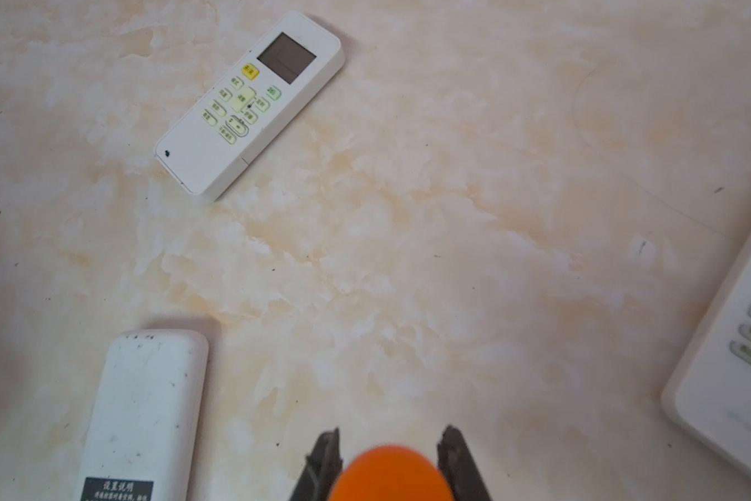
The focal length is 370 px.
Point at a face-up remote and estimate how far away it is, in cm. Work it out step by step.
Position in the image: (263, 90)
Edges: (177, 180), (323, 28)
Apparent size = √((323 − 177)² + (180 − 28)²) = 211 px
True size ≈ 13.0 cm
Depth = focal length × true size ÷ apparent size = 370 × 13.0 ÷ 211 = 22.8 cm
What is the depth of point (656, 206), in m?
0.19
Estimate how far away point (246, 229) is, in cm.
22.7
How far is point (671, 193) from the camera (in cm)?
19.0
